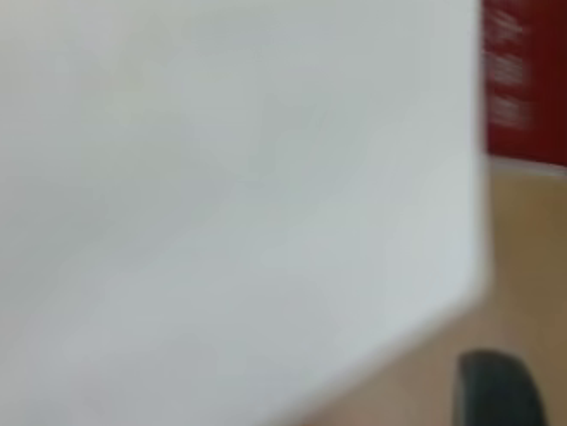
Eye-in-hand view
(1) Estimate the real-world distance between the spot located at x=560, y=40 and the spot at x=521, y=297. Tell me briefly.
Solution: I'd say 1087 mm.
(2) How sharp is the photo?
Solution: Very blurry
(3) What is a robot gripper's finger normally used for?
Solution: It is used to grasp and hold objects.
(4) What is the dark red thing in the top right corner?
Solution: It is a flat-looking dark red item with blurry pale markings, but exactly what it is can't be made out.
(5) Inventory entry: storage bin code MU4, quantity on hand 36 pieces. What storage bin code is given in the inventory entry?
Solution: MU4
